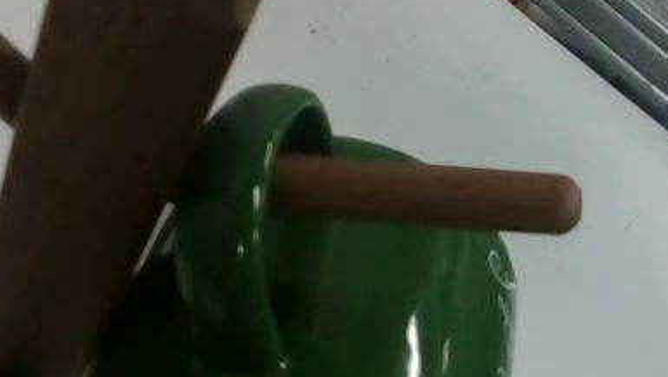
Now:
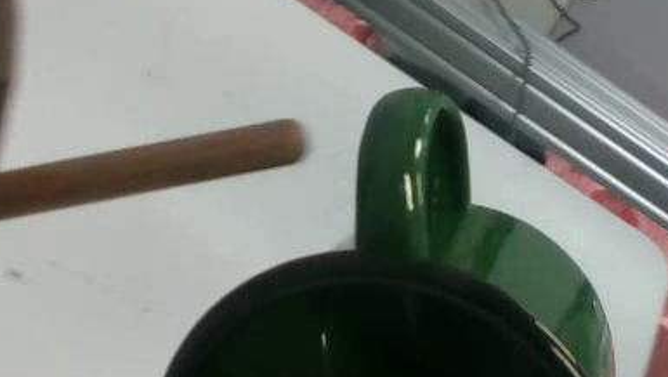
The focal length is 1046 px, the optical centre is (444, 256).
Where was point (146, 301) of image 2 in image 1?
hidden
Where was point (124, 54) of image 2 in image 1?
[286, 8]
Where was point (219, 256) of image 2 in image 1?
hidden
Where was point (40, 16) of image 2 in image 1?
out of view
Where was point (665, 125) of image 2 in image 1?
out of view
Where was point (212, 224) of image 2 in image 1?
hidden
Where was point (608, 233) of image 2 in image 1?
out of view
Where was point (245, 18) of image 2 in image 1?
out of view
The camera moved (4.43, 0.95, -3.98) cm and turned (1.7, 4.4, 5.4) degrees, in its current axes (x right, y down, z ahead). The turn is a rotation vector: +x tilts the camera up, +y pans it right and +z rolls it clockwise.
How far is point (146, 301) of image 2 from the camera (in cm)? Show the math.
In image 1: hidden, so can't triangulate
Estimated depth ≈ 53.8 cm
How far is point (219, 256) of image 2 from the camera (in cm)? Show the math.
In image 1: hidden, so can't triangulate
Estimated depth ≈ 57.5 cm
